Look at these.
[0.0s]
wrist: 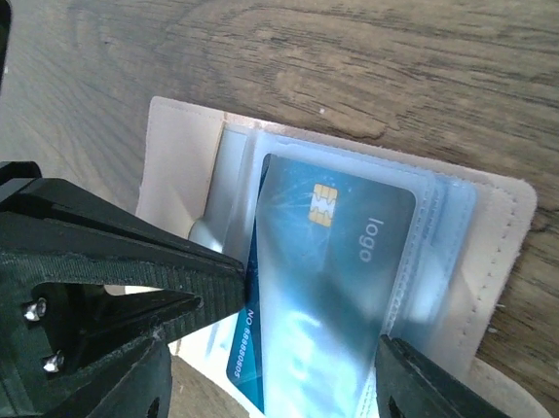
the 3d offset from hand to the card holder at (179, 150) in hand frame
left by 2 inches; up by 1 inch; forward by 4 inches
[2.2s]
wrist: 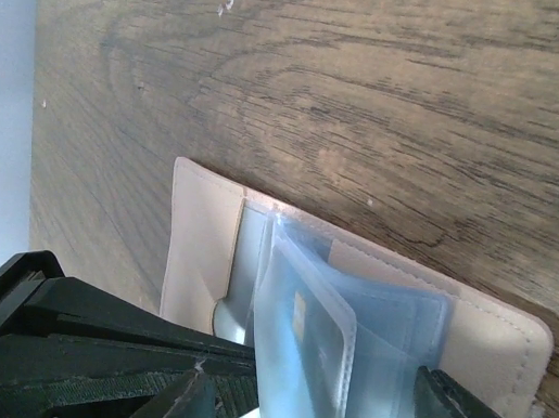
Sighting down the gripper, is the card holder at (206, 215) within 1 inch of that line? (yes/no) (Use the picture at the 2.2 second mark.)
no
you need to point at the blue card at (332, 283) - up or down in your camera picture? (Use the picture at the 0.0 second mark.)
up
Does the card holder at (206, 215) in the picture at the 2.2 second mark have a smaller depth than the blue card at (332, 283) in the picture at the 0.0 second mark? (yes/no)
no
